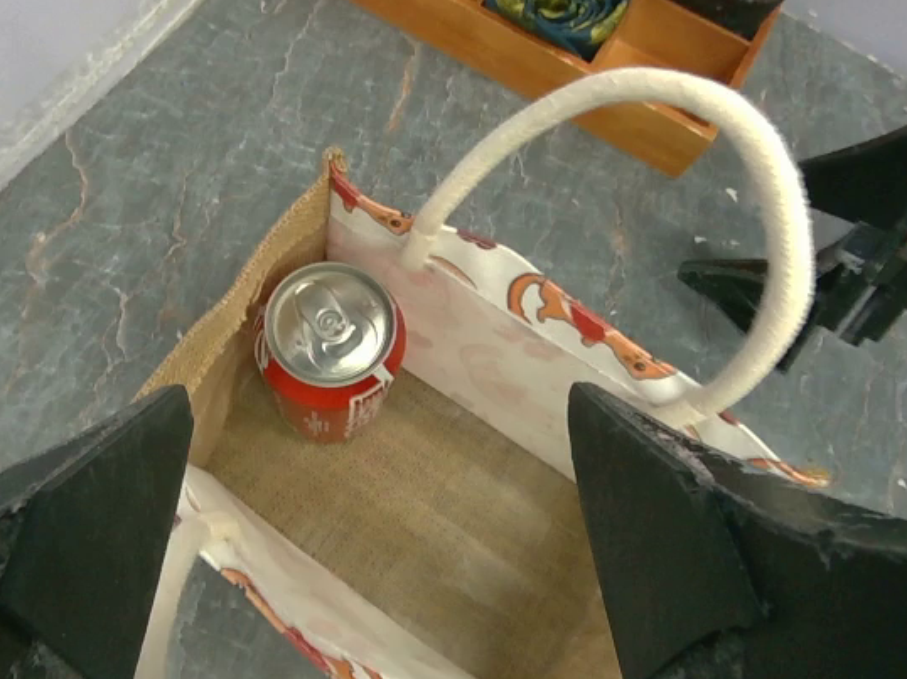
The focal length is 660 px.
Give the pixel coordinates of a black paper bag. not in the image
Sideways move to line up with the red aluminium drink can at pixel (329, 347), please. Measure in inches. left 0.8 in
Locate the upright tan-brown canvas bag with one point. (545, 347)
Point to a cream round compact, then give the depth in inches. can't see any cream round compact
